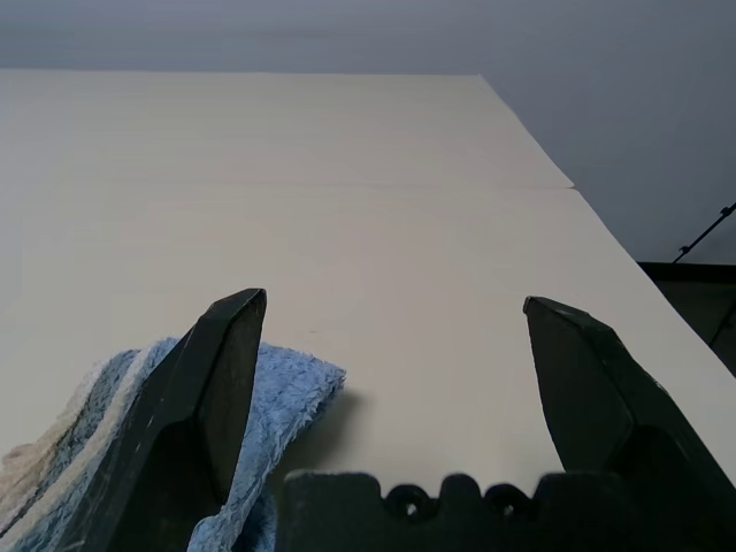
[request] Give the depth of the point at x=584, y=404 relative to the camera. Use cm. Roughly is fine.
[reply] Around 9 centimeters
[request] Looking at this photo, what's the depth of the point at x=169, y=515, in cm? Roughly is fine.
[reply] Around 7 centimeters
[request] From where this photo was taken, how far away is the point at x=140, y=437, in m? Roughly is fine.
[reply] Around 0.07 meters
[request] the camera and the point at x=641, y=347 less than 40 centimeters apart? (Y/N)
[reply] Y
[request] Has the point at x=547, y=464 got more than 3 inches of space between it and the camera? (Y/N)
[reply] Y
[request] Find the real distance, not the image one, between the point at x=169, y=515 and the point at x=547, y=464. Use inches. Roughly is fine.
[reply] Around 7 inches
